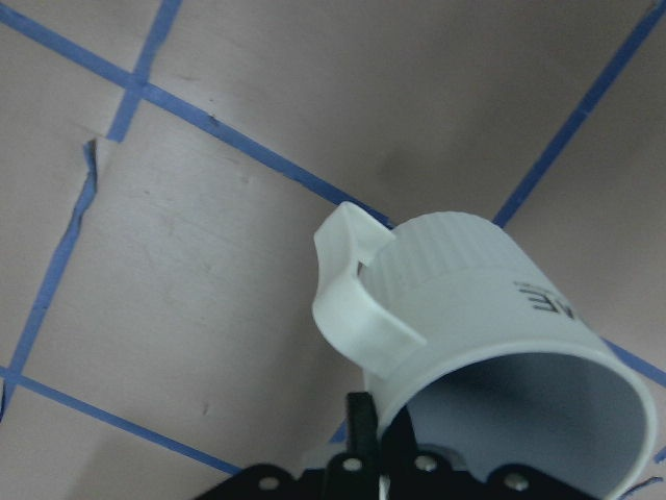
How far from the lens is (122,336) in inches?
13.63

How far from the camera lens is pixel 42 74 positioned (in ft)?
0.929

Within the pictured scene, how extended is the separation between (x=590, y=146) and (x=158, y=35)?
10.59 inches

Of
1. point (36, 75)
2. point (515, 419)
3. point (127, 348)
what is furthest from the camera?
point (127, 348)

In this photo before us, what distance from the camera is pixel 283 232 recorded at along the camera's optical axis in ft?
1.050

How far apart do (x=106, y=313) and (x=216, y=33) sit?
20.2 cm

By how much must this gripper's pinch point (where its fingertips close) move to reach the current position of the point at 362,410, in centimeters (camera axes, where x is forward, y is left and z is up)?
(-1.7, 0.4, 1.0)

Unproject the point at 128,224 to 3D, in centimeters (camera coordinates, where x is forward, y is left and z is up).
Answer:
(31.7, 13.6, 1.8)

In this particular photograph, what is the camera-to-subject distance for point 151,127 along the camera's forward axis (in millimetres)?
295

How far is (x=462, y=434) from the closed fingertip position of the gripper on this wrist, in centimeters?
5.1

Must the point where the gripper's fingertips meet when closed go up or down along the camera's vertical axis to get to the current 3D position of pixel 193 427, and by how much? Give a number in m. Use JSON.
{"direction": "down", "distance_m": 0.079}

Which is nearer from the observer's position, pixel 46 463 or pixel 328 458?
pixel 328 458

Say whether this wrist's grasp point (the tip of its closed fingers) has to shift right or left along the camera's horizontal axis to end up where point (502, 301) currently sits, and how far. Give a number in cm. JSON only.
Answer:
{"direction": "right", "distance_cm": 3.5}

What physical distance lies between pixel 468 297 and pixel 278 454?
297 millimetres

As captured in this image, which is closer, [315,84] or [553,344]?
[553,344]

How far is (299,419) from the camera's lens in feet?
1.227

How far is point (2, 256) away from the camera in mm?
324

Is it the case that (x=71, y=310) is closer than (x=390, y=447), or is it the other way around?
(x=390, y=447)

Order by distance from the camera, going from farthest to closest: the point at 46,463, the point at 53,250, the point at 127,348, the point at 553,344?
the point at 46,463 → the point at 127,348 → the point at 53,250 → the point at 553,344

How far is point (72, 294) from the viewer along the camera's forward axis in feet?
1.096

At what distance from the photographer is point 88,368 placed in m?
0.355

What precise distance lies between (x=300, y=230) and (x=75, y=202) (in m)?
0.146

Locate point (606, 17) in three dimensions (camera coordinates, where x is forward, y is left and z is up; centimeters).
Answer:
(27.6, -15.5, 13.5)

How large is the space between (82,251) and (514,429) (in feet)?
0.929

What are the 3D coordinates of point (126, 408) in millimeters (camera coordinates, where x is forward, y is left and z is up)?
(368, 160, -120)

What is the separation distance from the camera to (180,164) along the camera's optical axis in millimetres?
303

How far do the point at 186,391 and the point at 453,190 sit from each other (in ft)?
0.796
